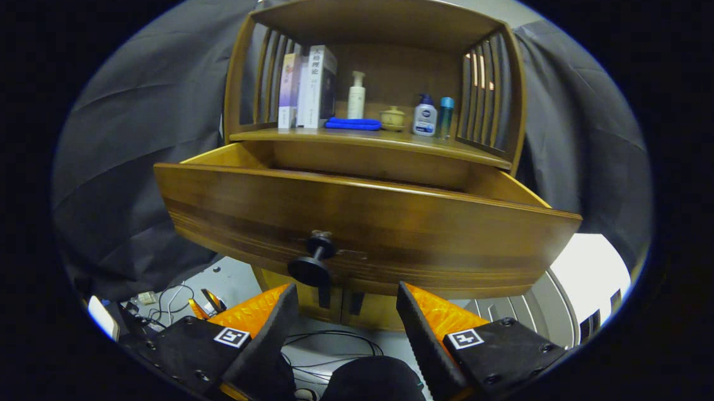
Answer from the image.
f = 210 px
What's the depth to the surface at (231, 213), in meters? It's roughly 0.180 meters from the lens.
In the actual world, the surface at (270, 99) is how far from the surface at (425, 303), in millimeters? 568 millimeters or so.
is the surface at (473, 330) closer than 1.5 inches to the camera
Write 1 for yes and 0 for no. 0
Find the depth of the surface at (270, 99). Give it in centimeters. That's 44.2 centimeters.
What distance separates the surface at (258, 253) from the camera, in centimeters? Maybe 19.6 centimeters.
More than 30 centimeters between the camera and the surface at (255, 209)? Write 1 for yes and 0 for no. 0
